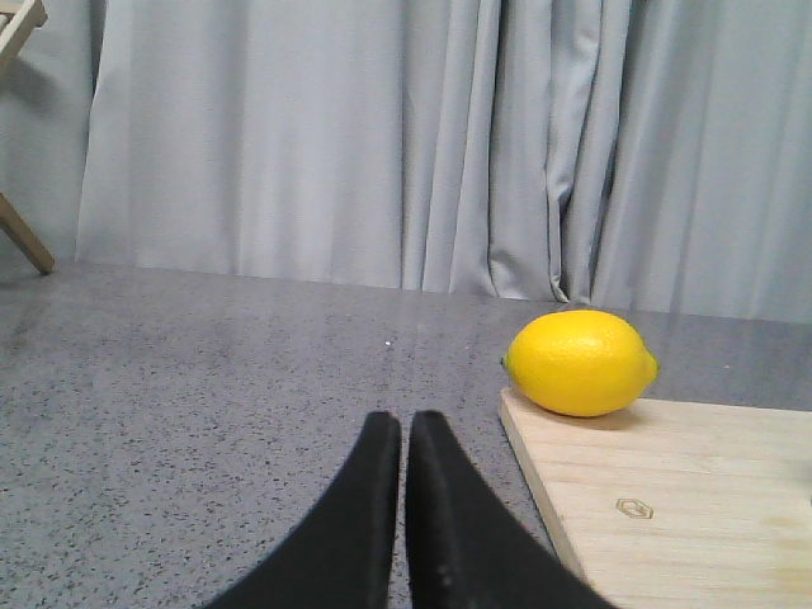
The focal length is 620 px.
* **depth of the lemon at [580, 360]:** 37.2 centimetres
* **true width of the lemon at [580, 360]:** 7.5 centimetres
